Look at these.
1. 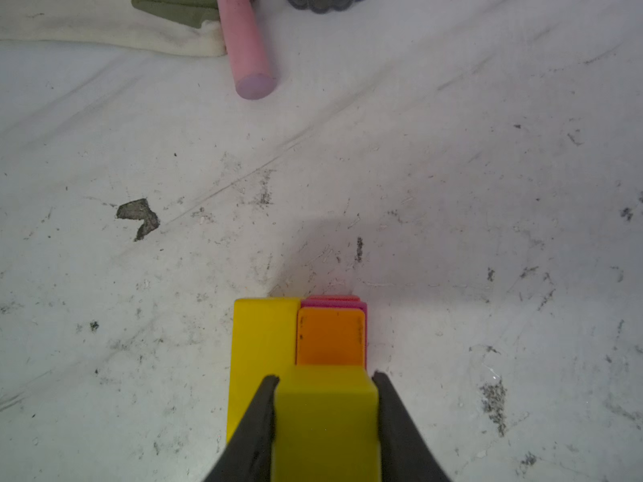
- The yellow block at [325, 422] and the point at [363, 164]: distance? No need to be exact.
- 147 mm.
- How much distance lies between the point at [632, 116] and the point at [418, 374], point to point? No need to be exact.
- 217 mm.
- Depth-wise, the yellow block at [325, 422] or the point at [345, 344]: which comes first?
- The yellow block at [325, 422].
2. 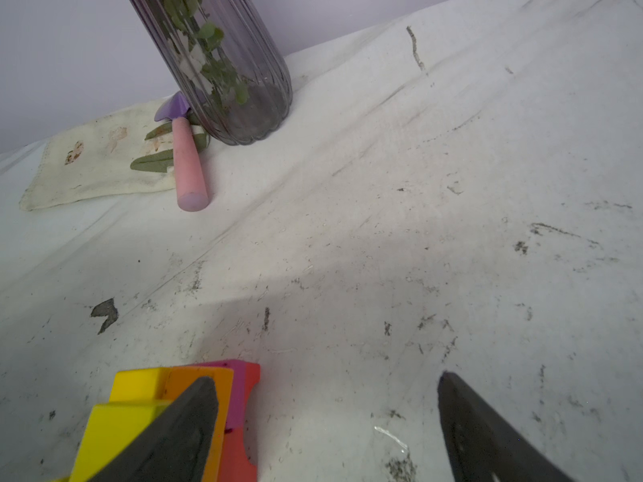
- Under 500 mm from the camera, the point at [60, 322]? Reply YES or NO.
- YES.
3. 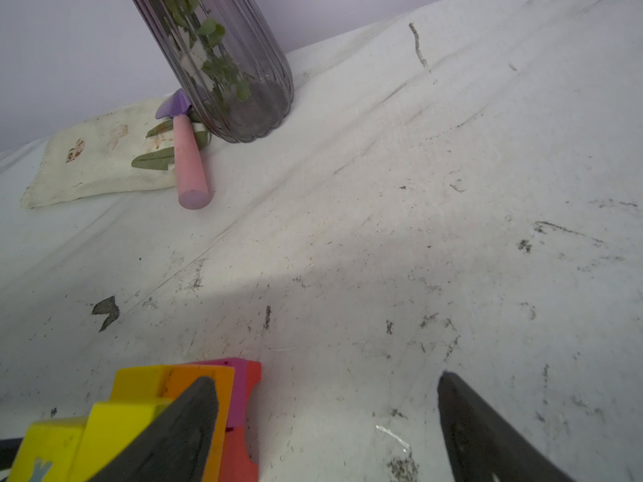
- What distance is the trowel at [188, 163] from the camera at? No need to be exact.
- 251 mm.
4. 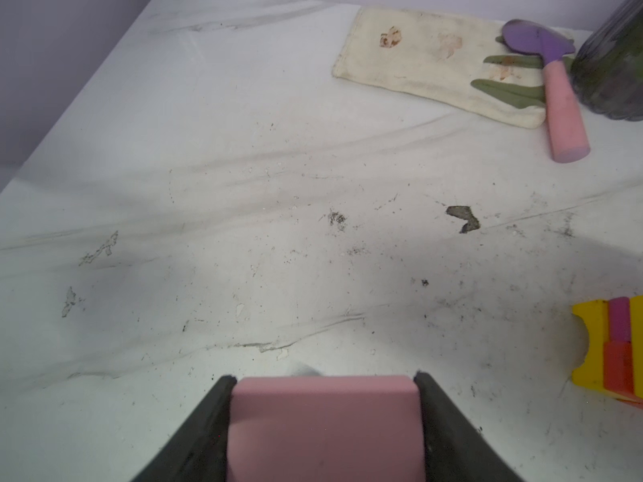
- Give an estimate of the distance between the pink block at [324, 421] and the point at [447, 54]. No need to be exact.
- 377 mm.
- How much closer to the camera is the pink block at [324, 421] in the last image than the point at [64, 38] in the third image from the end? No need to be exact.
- 237 mm.
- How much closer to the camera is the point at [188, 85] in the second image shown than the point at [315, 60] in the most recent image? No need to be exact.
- 124 mm.
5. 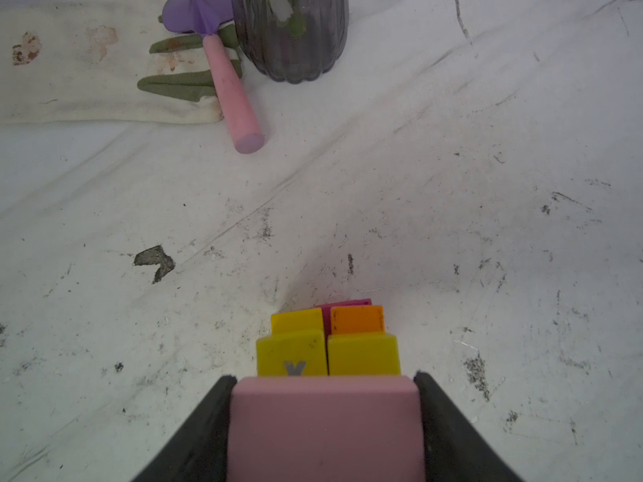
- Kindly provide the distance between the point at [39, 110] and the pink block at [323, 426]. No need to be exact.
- 338 mm.
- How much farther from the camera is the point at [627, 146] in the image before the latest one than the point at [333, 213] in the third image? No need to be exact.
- 50 mm.
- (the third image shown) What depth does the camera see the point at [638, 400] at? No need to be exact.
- 128 mm.
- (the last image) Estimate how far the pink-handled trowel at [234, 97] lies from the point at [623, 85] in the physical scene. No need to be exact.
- 371 mm.
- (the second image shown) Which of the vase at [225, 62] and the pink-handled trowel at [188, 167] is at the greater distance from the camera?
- The pink-handled trowel.
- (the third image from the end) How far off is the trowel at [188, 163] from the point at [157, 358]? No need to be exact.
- 157 mm.
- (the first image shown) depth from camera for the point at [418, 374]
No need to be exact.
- 168 mm.
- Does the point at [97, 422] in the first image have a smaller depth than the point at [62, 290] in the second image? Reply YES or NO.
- YES.
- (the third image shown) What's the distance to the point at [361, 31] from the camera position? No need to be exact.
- 300 mm.
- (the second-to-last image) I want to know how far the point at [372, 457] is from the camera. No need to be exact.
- 76 mm.
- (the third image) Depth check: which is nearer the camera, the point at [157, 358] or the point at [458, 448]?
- The point at [458, 448].
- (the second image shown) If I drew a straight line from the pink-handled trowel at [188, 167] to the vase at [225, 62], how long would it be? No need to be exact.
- 92 mm.
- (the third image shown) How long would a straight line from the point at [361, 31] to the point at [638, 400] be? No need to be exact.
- 354 mm.
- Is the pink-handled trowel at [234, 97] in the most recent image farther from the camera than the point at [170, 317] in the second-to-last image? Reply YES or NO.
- NO.
